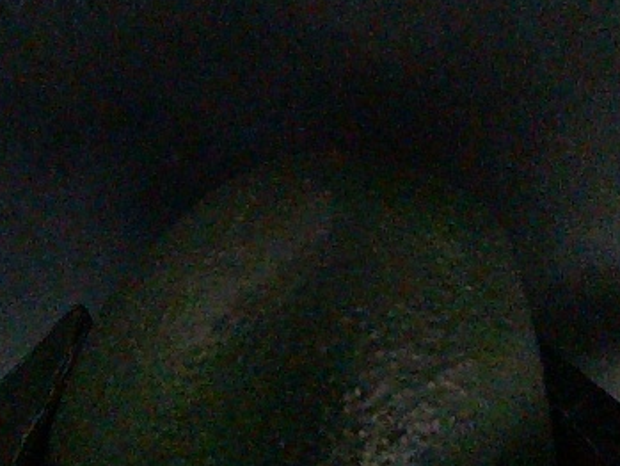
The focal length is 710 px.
Depth-wise, how much farther is the surface at (x=608, y=290) than the avocado at (x=317, y=401)? Report lengths in inches. A rough figure will do.

Something like 2 inches.

Depth-wise, how much farther is the surface at (x=398, y=66) than the surface at (x=359, y=433)? Report lengths in inches. A rough figure will do.

Something like 2 inches.

Tell me how far into the scene the surface at (x=572, y=157) sits, measured from the camera. Report lengths in inches. A rough figure will do.

I'd say 4 inches.

Depth of the surface at (x=98, y=180) from the viewer? Report lengths in inches. A rough figure will do.

It's 5 inches away.

Say how far the surface at (x=608, y=290) is from the surface at (x=510, y=0). Report lengths in inches. A rough figure will do.

Just about 2 inches.

I want to know how far the surface at (x=596, y=36) is from the camera. Report lengths in inches. A rough figure will do.

Approximately 4 inches.

